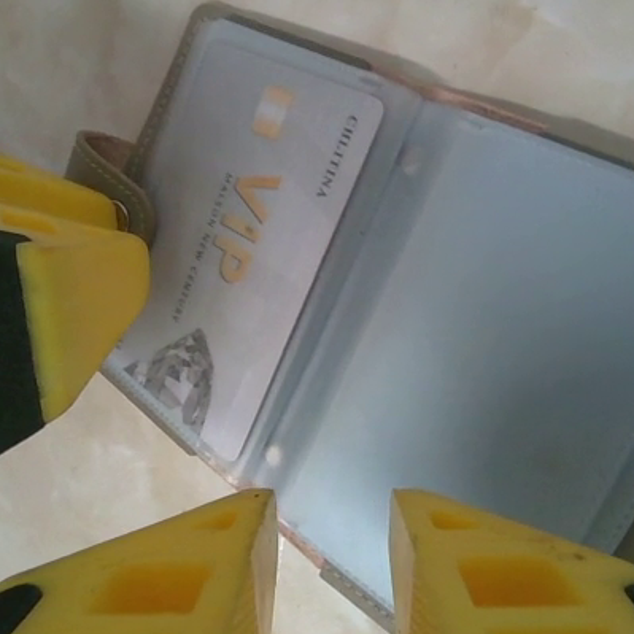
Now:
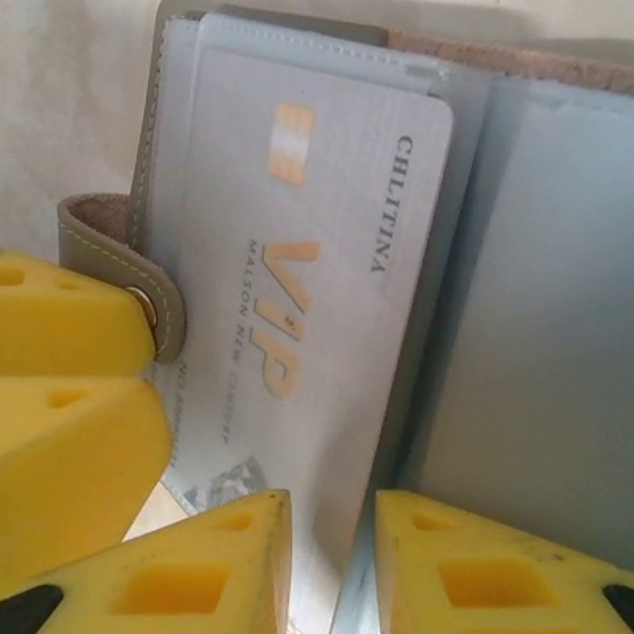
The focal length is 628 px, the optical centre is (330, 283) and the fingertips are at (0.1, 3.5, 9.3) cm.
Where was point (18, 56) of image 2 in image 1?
[35, 31]
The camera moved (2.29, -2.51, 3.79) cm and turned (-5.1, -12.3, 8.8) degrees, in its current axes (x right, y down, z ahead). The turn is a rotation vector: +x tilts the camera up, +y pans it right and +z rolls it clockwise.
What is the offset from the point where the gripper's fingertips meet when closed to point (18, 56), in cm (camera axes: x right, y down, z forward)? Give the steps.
Same point in image 1: (35, 31)
Lens distortion: small
Without the rotation = (35, 31) rotated by (5.1, 12.3, -8.8) degrees = (142, 24)
Disparity in x = 142 - 18 = 124 px
Pixels from centre = 142 - 330 = -188 px
Depth = (focal length * move right - pixels from centre * move ahead) / disparity = (628 * 2.29 - (-188) * 3.79) / 124 = (1438.12 - (-712.52)) / 124 = 2150.64 / 124 = 17.3 cm
Right of the camera = (x - centre x) * depth / focal length = (18 - 330) * 17.3 / 628 = -8.6 cm
Down from the camera = (y - centre y) * depth / focal length = (56 - 283) * 17.3 / 628 = -6.3 cm
Offset = (right, down, depth) - fingertips = (-8.6, -6.3, 17.3) - (0.1, 3.5, 9.3) = (-8.7, -9.8, 8.0) cm
Between the fingers? no
